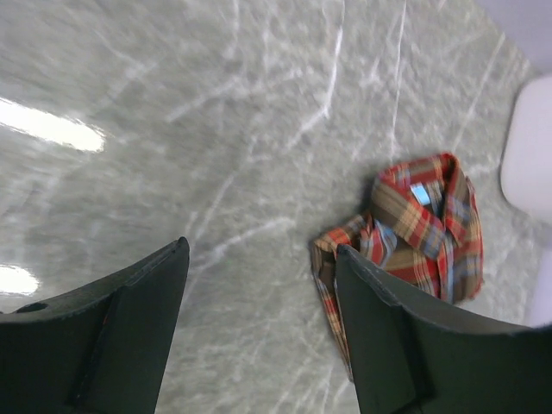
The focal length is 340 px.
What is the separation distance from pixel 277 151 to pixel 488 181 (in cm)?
41.6

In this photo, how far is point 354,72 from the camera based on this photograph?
394mm

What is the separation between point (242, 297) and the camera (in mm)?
348

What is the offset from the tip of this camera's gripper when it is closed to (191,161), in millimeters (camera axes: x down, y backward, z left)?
(-61, -159, 70)

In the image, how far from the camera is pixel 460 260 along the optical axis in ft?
1.521

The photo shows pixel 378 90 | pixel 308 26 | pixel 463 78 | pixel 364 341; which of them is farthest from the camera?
pixel 463 78

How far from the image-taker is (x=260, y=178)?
346 mm

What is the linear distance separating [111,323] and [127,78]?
0.818ft

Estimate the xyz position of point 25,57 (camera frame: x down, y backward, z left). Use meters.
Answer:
(-0.109, -0.240, 0.179)

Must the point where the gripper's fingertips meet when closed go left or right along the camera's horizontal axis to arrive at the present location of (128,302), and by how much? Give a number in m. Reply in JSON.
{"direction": "left", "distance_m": 0.033}

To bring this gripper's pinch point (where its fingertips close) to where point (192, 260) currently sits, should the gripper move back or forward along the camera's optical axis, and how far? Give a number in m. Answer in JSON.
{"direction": "forward", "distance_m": 0.168}

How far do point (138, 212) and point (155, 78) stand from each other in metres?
0.115

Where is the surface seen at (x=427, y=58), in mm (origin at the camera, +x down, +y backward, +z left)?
(-206, -457, -209)

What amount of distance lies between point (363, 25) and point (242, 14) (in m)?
0.158

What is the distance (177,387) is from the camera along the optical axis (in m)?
0.322

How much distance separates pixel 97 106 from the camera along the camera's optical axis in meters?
0.266

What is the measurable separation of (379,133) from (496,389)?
0.409m

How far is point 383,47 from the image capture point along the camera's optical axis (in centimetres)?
41.4

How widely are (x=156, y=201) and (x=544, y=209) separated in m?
0.598

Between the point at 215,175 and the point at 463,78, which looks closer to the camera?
the point at 215,175

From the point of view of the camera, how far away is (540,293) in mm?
711

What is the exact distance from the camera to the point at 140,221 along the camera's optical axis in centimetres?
29.0

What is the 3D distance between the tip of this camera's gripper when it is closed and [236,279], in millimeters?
204

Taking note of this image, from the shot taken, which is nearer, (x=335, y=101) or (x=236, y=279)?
(x=236, y=279)

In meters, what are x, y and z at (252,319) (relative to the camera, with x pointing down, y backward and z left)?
(0.117, -0.357, 0.024)

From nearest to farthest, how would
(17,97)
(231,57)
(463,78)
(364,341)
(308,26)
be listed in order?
(364,341), (17,97), (231,57), (308,26), (463,78)

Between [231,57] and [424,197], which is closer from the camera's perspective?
[231,57]
